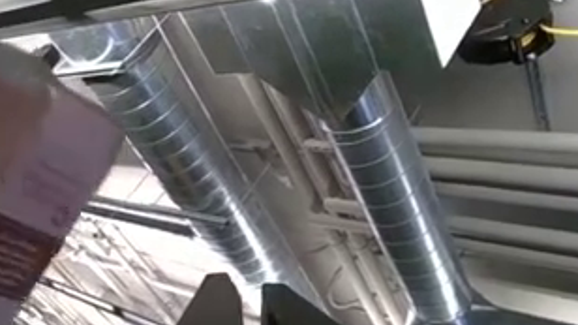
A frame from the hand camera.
How far is the point at (413, 12) from where the picture was taken?
180 cm.
How far is the point at (511, 265) from where the picture was taken?
317 cm.
How far is the point at (319, 139) from where the picture was taken?
320 cm.
How far is the point at (269, 34) from where the picture was taken?
218 cm.
How far is the point at (488, 57) from where the picture was taken?
217 cm.
